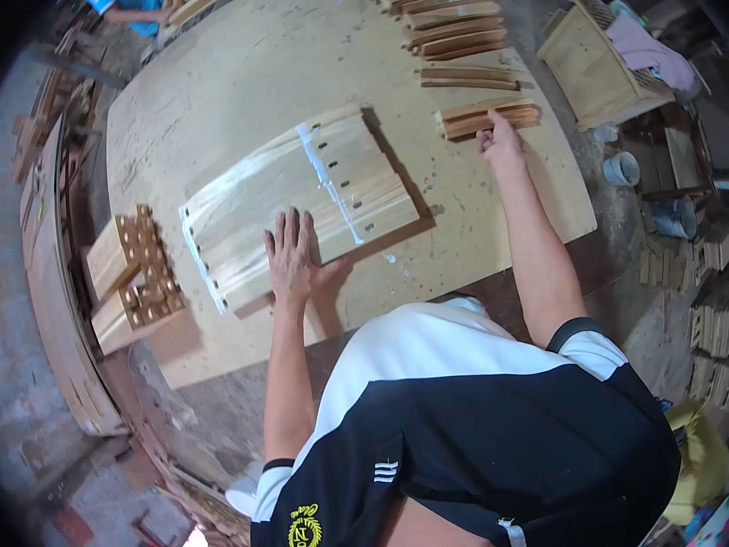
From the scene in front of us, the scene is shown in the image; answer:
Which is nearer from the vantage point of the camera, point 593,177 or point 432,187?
point 432,187

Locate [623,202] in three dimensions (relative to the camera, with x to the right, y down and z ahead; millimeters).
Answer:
(1600, -477, 1138)

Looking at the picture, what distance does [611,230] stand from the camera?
1.196m

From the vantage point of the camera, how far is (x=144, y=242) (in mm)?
534

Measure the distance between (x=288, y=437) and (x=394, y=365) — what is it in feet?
0.705

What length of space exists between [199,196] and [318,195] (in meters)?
0.283

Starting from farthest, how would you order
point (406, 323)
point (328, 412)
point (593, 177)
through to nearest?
point (593, 177) → point (406, 323) → point (328, 412)

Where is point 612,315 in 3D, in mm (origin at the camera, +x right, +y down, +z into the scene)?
(1563, 246, 1234)

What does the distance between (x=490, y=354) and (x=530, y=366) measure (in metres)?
0.044

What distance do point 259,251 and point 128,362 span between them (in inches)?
83.88

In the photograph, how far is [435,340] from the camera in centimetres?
29.8

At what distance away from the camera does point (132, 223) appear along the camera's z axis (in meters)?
0.506

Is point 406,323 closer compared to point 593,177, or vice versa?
point 406,323

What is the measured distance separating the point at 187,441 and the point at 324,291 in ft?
7.111

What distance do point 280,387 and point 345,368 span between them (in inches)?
5.02

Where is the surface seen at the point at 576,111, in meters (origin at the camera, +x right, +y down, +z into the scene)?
(1.164, -0.938, 1.028)

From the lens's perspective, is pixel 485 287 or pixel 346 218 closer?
pixel 346 218

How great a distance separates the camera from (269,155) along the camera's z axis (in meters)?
0.497

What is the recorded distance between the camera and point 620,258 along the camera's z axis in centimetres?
119.2

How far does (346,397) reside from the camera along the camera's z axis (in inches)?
11.88

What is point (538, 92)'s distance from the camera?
44.8 cm

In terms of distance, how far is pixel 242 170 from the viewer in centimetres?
50.4

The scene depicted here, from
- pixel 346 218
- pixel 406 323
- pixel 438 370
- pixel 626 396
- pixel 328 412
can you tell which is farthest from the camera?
pixel 346 218
